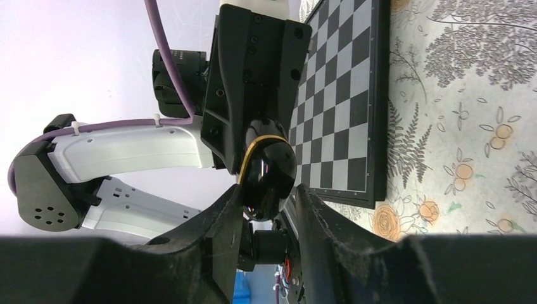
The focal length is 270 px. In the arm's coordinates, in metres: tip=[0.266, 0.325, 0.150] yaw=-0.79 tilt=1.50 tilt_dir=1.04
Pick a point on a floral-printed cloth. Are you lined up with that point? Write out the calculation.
Floral-printed cloth: at (463, 113)
Spot straight below the gripper: (478, 204)
Error right in the image ≈ 0.010 m (measured parallel to the ground, though from here the point appears left of the landing spot)
Error up in the image ≈ 0.066 m
Image right, in the arm's axes = (cos(yaw), sin(yaw)) = (cos(-0.79), sin(-0.79)) = (0.704, -0.710)
Image up, in the arm's axes = (-sin(yaw), cos(yaw)) = (0.710, 0.704)
Move = error right · image right + error up · image up = 0.010 · (0.704, -0.710) + 0.066 · (0.710, 0.704) = (0.054, 0.039) m
New position = tip + move = (0.266, 0.325) + (0.054, 0.039) = (0.320, 0.364) m
Distance to move = √(0.054² + 0.039²) = 0.067 m
Lined up (within 0.02 m)? 0.067 ≥ 0.02, so no
